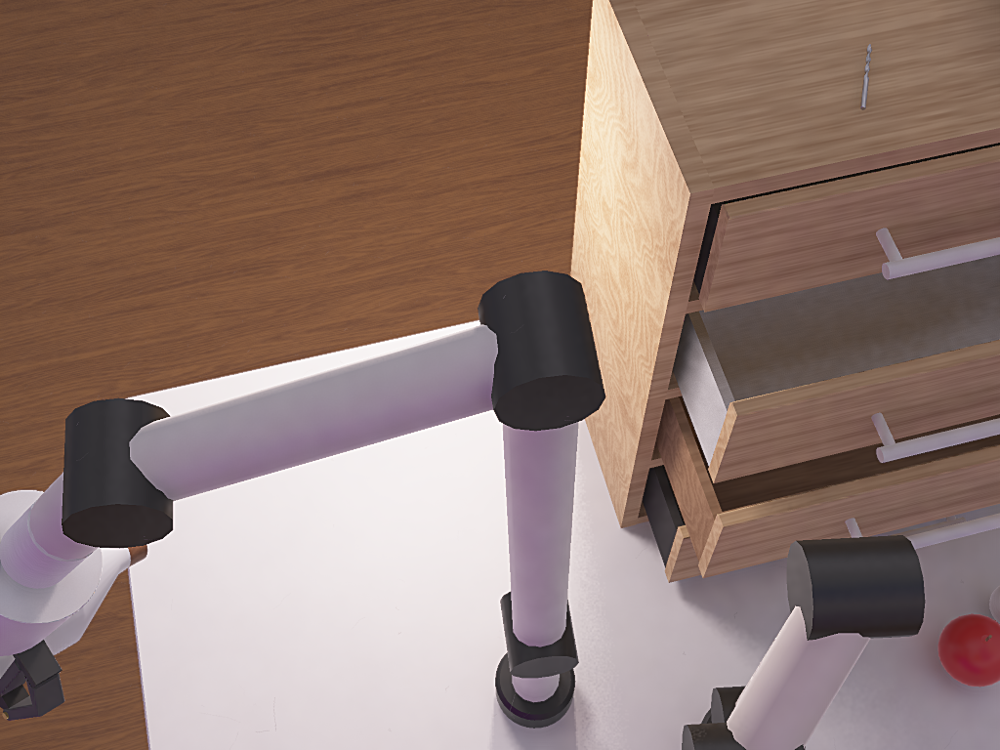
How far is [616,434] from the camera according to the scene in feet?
3.662

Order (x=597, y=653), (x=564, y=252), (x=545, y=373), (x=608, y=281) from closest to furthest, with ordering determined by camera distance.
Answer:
(x=545, y=373)
(x=608, y=281)
(x=597, y=653)
(x=564, y=252)

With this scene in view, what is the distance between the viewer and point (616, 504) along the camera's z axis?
1.189m

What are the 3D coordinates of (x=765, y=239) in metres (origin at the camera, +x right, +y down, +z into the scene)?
(0.168, -0.086, 0.792)

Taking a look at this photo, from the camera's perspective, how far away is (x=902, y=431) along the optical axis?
3.060ft

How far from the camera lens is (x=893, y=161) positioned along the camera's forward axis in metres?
0.775

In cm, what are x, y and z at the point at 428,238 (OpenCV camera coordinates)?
(-14.3, -27.2, 248.6)

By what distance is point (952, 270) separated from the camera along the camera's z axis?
101.9 centimetres

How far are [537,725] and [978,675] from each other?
0.384 meters

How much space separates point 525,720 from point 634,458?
0.805ft

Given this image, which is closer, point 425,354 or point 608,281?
point 425,354

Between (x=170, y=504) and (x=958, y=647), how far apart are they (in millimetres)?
752

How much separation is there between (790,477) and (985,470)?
0.161m

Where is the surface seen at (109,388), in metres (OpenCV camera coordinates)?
(-0.726, 0.025, 2.319)

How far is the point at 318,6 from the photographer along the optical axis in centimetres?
280.6

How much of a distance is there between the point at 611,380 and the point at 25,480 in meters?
1.491

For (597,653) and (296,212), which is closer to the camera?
(597,653)

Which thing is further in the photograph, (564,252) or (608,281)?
(564,252)

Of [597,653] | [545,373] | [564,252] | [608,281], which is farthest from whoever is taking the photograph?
[564,252]

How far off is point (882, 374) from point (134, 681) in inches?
61.28

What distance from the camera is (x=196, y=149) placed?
260.1 centimetres

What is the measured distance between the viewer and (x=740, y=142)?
30.25 inches

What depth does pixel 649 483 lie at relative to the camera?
1144 millimetres
